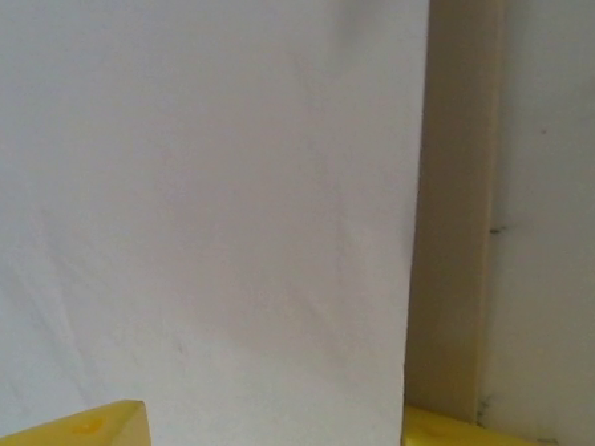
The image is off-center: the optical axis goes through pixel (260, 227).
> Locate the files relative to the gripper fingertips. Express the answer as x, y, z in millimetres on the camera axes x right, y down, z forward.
(-18, -47, 6)
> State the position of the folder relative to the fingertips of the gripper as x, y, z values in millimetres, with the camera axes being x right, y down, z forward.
(26, -44, -22)
